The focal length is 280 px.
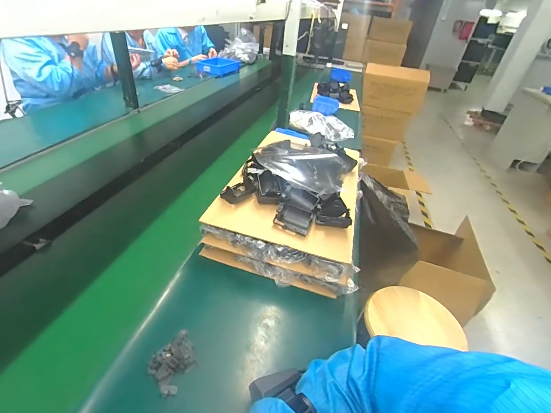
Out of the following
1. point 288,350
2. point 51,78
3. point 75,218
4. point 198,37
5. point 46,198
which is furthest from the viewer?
point 198,37

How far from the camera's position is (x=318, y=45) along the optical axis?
2306mm

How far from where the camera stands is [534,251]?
1.900m

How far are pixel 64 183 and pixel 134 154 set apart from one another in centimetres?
34.0

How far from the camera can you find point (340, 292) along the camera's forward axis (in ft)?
1.849

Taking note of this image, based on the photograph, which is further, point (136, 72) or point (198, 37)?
point (198, 37)

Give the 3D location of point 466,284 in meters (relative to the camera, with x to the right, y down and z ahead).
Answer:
(0.722, 0.296, 1.070)

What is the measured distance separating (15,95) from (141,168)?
3.373 ft

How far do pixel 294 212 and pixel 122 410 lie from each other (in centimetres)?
40.8

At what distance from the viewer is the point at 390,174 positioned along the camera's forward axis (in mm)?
1921

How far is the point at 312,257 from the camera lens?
531mm

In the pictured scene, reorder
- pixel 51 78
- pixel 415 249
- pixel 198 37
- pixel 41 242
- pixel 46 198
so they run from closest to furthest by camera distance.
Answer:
pixel 41 242 < pixel 415 249 < pixel 46 198 < pixel 51 78 < pixel 198 37

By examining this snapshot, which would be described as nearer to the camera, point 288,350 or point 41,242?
point 288,350

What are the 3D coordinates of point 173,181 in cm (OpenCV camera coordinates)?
(-41.0, -10.3, 114.3)

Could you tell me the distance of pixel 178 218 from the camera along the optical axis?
760mm

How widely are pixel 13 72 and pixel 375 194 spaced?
1.597m

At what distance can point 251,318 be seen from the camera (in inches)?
20.34

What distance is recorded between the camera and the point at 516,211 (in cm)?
225.9

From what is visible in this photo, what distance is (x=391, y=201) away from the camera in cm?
87.1

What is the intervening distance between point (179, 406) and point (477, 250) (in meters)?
1.327

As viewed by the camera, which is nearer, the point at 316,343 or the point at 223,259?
the point at 316,343

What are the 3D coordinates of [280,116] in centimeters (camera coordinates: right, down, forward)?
(2.1, -34.9, 109.4)

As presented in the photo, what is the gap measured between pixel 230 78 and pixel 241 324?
6.363 ft
